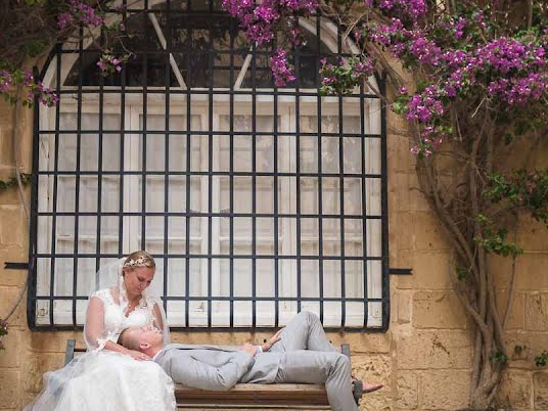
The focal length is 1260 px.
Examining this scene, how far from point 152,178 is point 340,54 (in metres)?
1.50

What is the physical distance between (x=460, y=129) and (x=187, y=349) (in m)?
2.25

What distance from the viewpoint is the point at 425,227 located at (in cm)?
819

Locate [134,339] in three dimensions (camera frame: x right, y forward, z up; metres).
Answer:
(-0.81, 7.37, -0.78)

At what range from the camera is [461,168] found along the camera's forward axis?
820cm

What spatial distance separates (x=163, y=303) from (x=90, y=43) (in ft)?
5.90

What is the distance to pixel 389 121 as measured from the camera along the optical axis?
27.2 ft

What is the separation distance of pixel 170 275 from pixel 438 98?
2123mm

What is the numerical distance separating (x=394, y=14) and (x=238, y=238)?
177 cm

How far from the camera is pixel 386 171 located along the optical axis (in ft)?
27.1

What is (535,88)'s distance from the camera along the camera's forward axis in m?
7.34

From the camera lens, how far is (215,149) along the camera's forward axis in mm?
8345

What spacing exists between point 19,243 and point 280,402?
2.02 metres

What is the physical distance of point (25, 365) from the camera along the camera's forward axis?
8.01m

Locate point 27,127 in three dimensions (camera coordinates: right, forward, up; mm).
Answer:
(-1605, 8182, 508)

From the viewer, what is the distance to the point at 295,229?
8271 millimetres

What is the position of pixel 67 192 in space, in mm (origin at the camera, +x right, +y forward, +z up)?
(-1352, 8269, 84)

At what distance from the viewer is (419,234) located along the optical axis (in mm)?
8180
